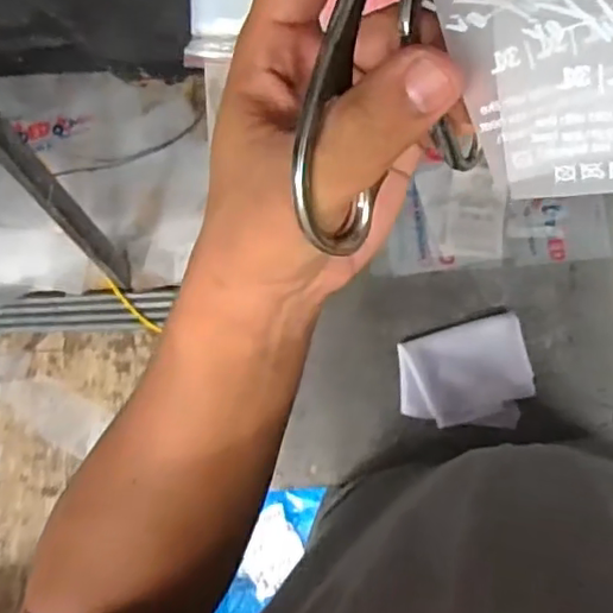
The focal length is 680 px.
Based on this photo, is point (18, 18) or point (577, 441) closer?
point (577, 441)

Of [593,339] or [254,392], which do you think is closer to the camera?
[254,392]

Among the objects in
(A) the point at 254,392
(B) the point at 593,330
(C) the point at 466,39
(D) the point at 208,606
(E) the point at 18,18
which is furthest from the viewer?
(E) the point at 18,18

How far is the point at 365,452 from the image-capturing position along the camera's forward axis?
0.668 metres

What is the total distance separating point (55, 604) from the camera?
1.144 feet

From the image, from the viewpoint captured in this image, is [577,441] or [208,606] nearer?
[208,606]

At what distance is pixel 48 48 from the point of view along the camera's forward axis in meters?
1.391

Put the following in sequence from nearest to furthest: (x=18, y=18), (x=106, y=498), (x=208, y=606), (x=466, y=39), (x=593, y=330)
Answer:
(x=466, y=39)
(x=106, y=498)
(x=208, y=606)
(x=593, y=330)
(x=18, y=18)

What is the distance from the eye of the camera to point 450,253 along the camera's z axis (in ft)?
2.116

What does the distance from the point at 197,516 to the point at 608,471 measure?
25.7 cm

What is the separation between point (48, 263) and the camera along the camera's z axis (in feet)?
5.199

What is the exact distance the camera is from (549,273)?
0.640 meters

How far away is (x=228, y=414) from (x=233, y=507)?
2.88 inches

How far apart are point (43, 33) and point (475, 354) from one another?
1.160 meters

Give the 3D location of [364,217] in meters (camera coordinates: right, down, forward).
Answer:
(0.019, -0.029, 0.217)

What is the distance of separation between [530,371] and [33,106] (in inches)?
57.18

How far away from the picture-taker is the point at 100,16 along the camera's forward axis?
139.3 cm

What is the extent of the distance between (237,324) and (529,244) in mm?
454

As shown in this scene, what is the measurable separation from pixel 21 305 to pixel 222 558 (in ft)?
4.319

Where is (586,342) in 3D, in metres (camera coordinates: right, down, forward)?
(0.267, 0.033, 0.638)

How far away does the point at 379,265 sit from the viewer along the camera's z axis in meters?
0.656

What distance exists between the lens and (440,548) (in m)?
0.360

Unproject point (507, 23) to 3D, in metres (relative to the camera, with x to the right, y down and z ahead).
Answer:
(0.055, -0.077, 0.172)
